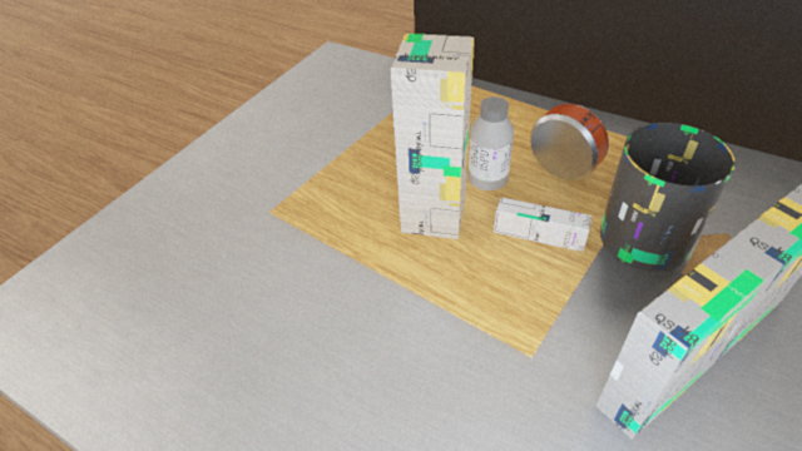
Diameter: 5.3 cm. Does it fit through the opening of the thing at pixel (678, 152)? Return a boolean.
true

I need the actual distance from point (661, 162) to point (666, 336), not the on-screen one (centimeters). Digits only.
27.0

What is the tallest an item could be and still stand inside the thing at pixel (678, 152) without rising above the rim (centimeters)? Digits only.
11.1

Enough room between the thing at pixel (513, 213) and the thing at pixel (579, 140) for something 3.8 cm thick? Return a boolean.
true

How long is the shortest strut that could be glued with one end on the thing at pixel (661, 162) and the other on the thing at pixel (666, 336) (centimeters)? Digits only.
4.6

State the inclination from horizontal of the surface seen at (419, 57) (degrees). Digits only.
0

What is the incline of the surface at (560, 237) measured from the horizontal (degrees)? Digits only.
90

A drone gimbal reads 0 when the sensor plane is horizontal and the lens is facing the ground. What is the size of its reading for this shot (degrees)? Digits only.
44

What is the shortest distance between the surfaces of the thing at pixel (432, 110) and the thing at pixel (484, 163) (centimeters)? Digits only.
2.6

